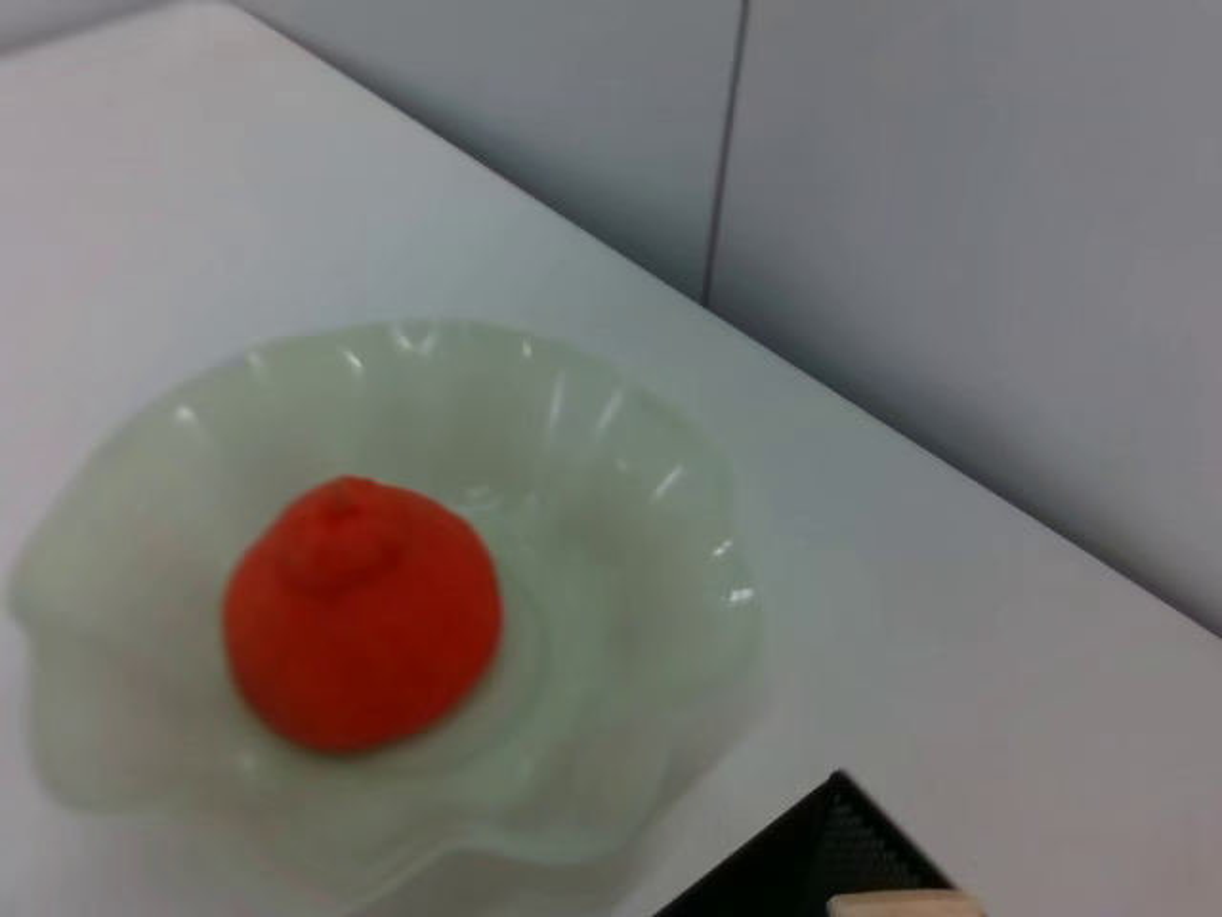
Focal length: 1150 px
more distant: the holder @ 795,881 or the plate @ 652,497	plate
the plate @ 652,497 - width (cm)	23.3
